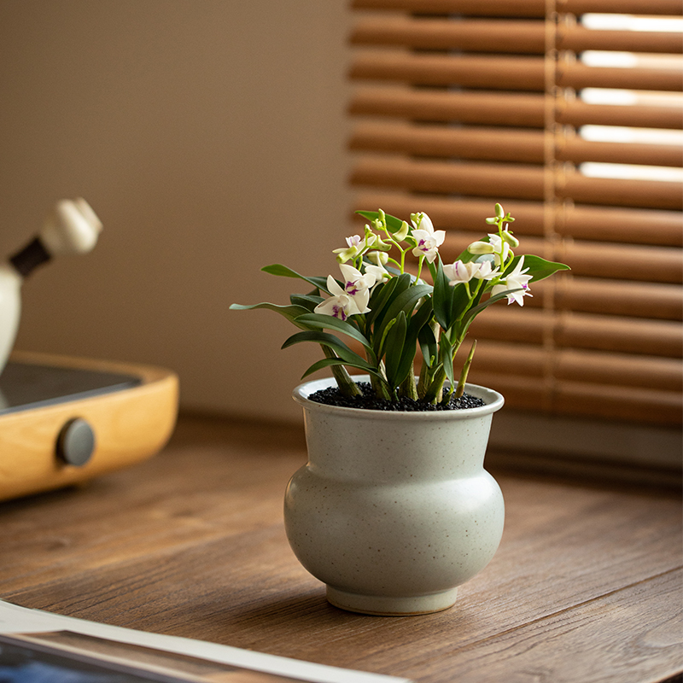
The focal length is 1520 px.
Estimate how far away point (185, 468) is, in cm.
116.0
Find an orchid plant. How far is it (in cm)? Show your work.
Position in the image: (407, 304)
Edges: (284, 345), (566, 265)
Apparent size = √((566 - 284)² + (345 - 265)²) = 293 px
Physical size ≈ 15.2 cm
Depth = focal length · physical size / apparent size = 1520 · 15.2 / 293 = 78.9 cm
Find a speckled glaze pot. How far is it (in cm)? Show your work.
Position in the image: (394, 504)
Edges: (356, 611), (469, 384)
Apparent size = √((469 - 356)² + (611 - 384)²) = 254 px
Physical size ≈ 13.2 cm
Depth = focal length · physical size / apparent size = 1520 · 13.2 / 254 = 79.0 cm
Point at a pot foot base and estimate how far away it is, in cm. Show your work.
Position in the image: (392, 603)
Edges: (329, 601), (453, 603)
Apparent size = √((453 - 329)² + (603 - 601)²) = 124 px
Physical size ≈ 6.7 cm
Depth = focal length · physical size / apparent size = 1520 · 6.7 / 124 = 82.1 cm
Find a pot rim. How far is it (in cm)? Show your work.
Position in the image: (372, 414)
Edges: (292, 397), (500, 407)
Apparent size = √((500 - 292)² + (407 - 397)²) = 208 px
Physical size ≈ 11.0 cm
Depth = focal length · physical size / apparent size = 1520 · 11.0 / 208 = 80.4 cm
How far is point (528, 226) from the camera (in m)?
1.172
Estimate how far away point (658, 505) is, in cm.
106.5
